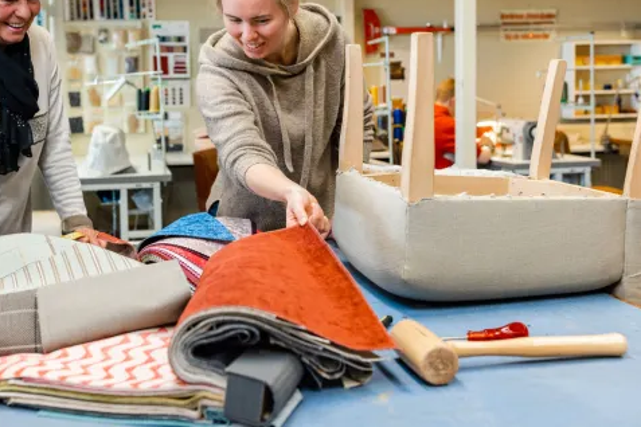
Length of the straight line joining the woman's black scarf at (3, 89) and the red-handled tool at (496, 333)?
1.17 m.
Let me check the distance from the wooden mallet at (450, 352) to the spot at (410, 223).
0.33 m.
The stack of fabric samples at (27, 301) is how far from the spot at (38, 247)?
0.18 m.
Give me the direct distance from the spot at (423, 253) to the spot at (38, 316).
0.66 m.
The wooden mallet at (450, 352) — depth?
1.68 m.
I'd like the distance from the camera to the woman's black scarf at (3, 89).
2.41 m.
